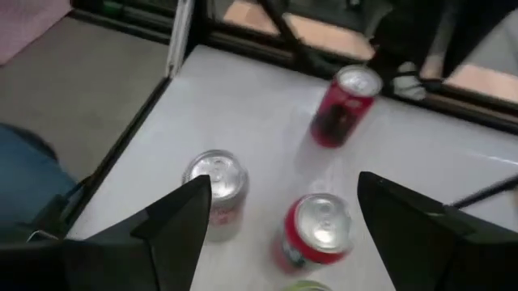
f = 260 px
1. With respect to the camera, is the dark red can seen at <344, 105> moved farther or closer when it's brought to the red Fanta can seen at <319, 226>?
closer
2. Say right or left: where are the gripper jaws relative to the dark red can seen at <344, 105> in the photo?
left
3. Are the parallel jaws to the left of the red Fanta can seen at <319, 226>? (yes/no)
yes
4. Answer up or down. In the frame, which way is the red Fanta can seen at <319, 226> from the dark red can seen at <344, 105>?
down
